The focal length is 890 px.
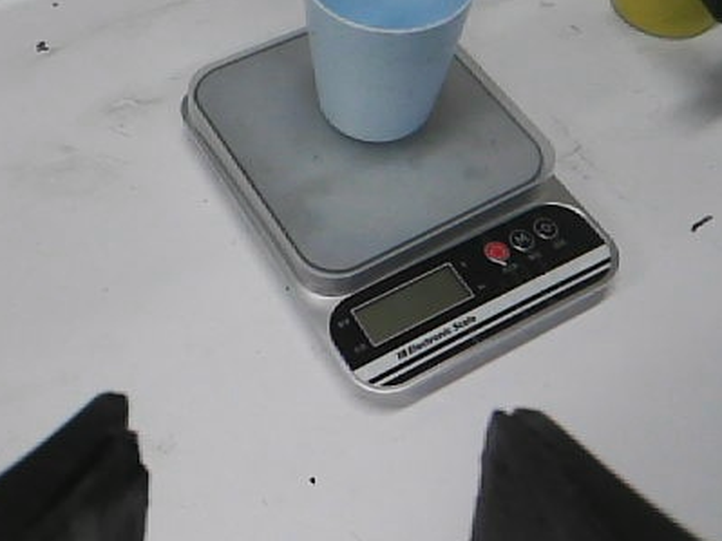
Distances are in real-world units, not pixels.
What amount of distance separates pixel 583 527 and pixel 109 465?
0.170 feet

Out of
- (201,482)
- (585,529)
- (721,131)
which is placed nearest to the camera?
(585,529)

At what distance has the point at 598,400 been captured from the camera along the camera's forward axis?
1.325 feet

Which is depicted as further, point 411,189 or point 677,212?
point 677,212

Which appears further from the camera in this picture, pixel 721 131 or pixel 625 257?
pixel 721 131

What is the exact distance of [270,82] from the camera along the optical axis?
44.7 centimetres

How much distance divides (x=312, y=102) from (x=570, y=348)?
0.567ft

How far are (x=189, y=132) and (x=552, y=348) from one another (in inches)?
8.68

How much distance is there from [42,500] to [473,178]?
35.4 cm

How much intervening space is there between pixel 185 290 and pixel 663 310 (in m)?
0.229

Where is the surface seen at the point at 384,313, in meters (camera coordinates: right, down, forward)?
(0.010, 0.019, 0.397)

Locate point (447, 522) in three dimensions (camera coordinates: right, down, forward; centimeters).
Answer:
(3.6, 10.4, 37.0)

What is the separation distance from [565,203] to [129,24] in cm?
27.4

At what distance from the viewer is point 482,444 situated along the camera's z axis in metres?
0.386

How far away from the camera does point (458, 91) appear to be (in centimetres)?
45.3

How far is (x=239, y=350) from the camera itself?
0.407 metres

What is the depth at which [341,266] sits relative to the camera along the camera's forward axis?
1.288 feet

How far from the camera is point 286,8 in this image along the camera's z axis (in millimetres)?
533

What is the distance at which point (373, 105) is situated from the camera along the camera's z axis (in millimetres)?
400

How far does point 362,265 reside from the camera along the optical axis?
395 mm

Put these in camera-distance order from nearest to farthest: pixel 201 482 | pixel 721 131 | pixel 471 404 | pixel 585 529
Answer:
pixel 585 529, pixel 201 482, pixel 471 404, pixel 721 131

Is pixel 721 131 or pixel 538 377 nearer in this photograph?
pixel 538 377

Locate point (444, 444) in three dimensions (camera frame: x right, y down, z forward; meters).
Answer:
(0.036, 0.075, 0.388)
